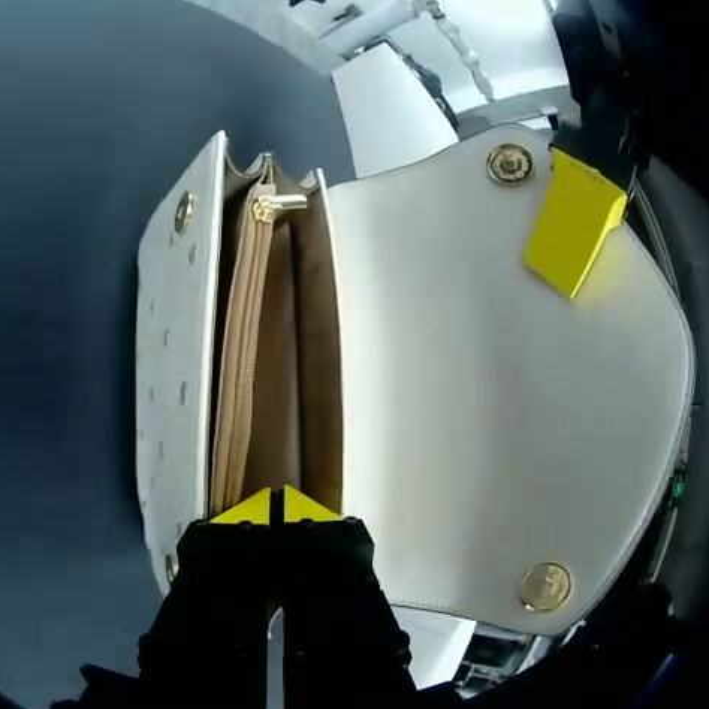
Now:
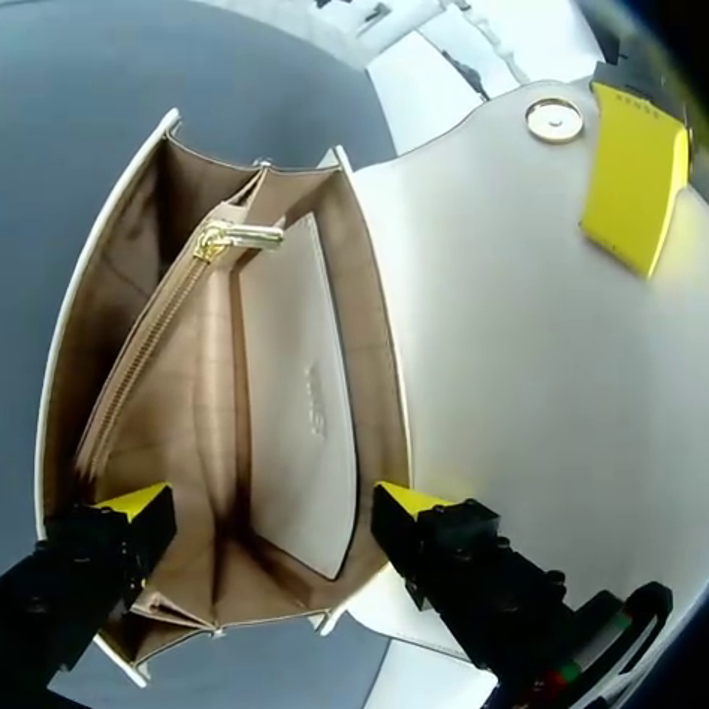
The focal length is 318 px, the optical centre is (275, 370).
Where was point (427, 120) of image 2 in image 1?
[385, 131]
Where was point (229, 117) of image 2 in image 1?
[203, 125]
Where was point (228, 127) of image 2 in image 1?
[202, 136]
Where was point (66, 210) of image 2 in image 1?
[52, 213]
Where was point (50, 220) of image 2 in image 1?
[36, 223]
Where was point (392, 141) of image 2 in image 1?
[349, 149]
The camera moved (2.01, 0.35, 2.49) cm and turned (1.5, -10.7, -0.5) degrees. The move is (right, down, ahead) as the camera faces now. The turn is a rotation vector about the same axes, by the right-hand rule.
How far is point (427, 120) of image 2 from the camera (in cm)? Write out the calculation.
Match in image 1: (385, 131)
Lens distortion: too large to triangulate
Depth: about 30.2 cm
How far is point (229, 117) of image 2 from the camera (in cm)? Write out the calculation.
Match in image 1: (203, 125)
Lens distortion: too large to triangulate
Depth: about 21.8 cm
